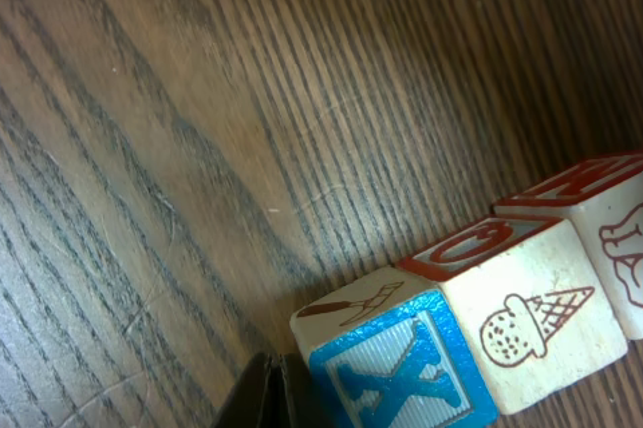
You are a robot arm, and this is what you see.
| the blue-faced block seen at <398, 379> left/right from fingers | 0.024 meters to the right |
